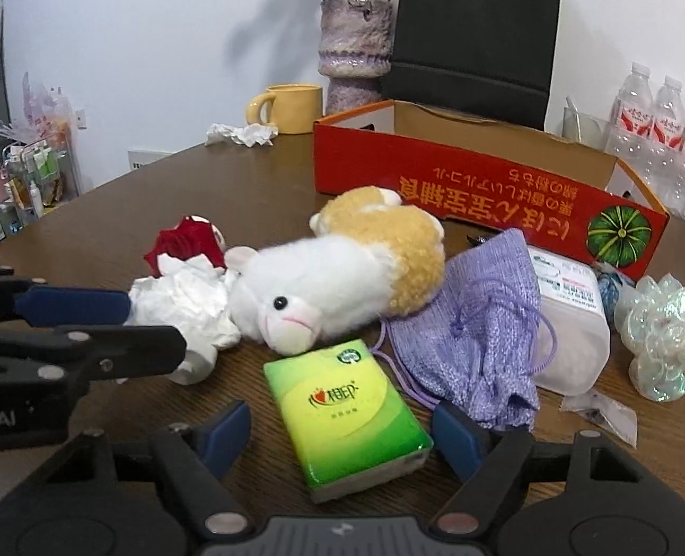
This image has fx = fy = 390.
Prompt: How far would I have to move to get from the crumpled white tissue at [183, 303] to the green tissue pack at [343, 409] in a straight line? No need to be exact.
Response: around 10 centimetres

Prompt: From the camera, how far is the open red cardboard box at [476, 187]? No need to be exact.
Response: around 31 centimetres

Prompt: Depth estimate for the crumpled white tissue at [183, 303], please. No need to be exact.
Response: around 19 centimetres

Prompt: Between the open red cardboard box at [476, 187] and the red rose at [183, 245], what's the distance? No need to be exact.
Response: around 23 centimetres

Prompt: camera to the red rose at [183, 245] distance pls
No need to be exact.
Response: around 22 centimetres

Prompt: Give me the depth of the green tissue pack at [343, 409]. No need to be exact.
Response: around 15 centimetres

